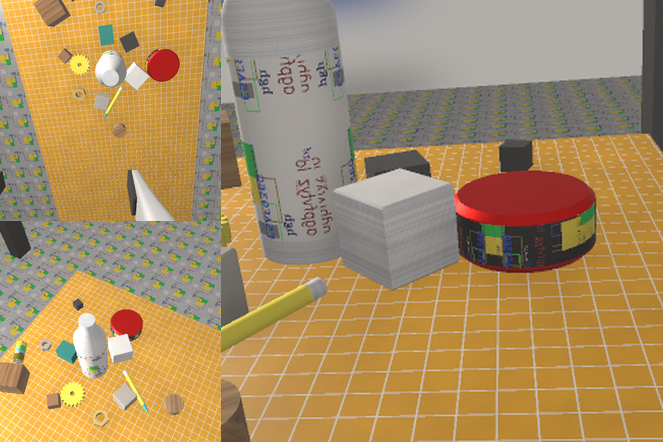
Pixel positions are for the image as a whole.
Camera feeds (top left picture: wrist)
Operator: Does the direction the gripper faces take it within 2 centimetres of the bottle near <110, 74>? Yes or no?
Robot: No
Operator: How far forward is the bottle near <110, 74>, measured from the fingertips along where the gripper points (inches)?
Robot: 10.3 inches
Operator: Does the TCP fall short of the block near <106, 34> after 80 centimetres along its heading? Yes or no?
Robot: No
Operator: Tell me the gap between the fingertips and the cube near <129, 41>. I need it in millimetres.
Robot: 440 millimetres
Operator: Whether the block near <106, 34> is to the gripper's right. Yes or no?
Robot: Yes
